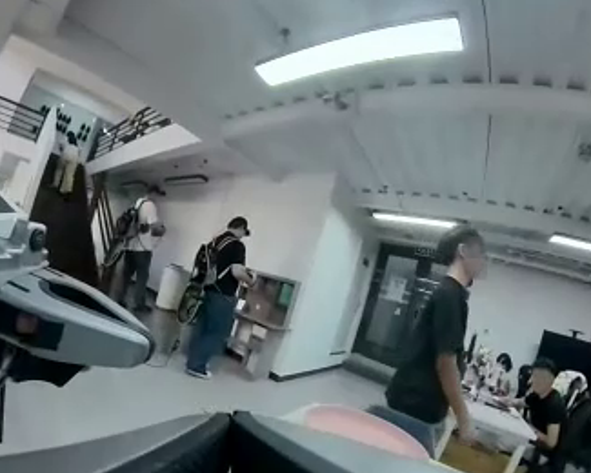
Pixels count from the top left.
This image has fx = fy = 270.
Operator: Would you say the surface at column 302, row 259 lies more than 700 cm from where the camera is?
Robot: no
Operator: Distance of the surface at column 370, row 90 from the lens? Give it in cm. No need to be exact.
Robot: 225
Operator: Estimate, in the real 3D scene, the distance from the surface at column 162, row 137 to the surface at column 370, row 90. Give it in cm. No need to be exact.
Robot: 310
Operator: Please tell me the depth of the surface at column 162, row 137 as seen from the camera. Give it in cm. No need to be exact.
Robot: 386
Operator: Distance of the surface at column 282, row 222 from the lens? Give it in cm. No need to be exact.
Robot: 394
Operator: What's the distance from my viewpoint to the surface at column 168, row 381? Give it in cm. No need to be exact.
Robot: 227
